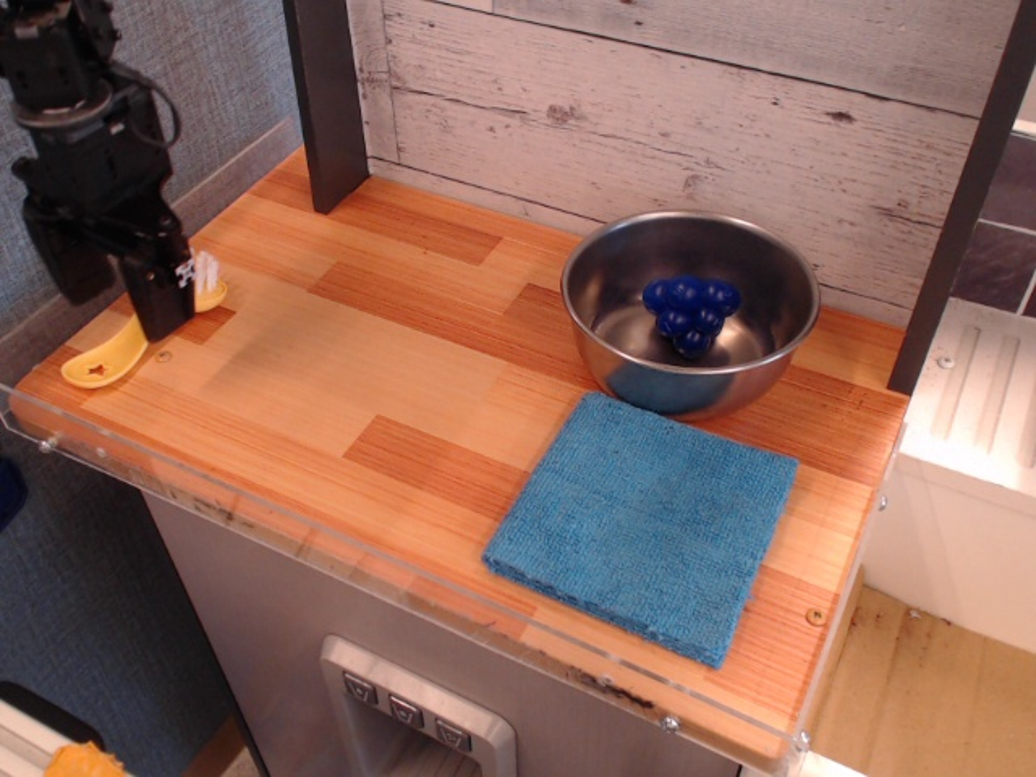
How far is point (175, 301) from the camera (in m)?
0.455
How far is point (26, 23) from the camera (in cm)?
37.1
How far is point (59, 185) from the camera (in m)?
0.420
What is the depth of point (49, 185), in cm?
42.5
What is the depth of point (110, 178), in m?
0.420
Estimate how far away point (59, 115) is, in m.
0.388
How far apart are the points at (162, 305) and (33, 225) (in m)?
0.069
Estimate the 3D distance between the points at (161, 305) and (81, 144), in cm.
7.9
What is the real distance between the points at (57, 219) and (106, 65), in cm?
8.9
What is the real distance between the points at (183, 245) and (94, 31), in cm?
9.3
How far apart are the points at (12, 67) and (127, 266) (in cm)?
8.8
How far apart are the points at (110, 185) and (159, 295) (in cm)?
5.0
